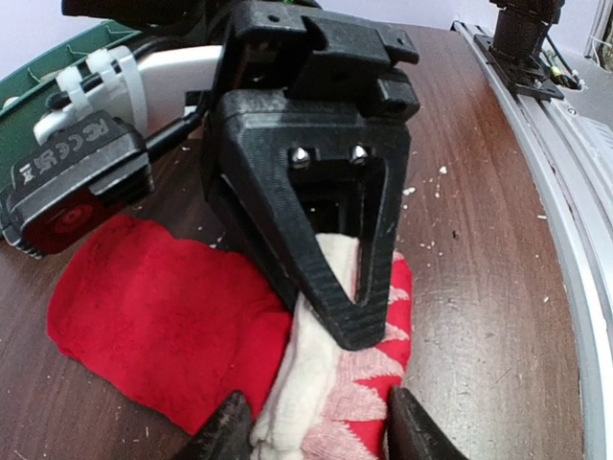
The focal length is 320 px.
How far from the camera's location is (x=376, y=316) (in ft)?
0.32

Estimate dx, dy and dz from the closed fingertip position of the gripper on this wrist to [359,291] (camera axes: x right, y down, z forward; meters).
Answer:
(0.013, -0.036, 0.007)

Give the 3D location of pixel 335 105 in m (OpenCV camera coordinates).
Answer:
(0.006, -0.042, 0.095)

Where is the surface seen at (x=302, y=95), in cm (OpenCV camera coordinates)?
(-0.4, -4.3, 9.0)

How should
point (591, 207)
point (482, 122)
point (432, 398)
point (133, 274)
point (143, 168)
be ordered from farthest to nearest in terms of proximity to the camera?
1. point (482, 122)
2. point (591, 207)
3. point (133, 274)
4. point (432, 398)
5. point (143, 168)

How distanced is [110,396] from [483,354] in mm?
160

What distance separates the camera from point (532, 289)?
13.2 centimetres

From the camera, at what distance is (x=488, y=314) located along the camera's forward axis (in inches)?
4.98

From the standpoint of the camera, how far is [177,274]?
13.4 centimetres

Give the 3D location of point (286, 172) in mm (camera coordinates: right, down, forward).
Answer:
(-8, -18, 87)

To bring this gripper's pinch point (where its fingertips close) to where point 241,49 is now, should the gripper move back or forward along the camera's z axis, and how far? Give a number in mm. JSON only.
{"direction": "back", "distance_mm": 17}

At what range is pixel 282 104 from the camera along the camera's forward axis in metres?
0.09

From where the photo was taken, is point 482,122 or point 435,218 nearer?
point 435,218

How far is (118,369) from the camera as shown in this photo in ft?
0.36

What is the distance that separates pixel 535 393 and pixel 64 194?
0.18 meters

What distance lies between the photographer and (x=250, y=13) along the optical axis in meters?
0.07

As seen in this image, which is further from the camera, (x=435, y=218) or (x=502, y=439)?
(x=435, y=218)

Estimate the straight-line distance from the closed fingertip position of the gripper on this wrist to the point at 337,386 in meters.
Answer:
0.01

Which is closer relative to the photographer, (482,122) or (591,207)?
(591,207)

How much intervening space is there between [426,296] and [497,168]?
0.12m

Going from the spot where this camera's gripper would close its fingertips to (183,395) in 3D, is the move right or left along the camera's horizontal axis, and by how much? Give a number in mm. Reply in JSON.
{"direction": "left", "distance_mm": 50}

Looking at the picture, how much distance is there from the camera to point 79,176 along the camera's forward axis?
71 mm

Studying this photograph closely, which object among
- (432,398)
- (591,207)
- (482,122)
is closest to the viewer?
(432,398)

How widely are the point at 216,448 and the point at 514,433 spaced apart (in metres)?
0.11

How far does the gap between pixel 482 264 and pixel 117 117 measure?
0.16 metres

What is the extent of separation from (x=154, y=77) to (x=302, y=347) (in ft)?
0.32

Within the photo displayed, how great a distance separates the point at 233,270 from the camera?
134 millimetres
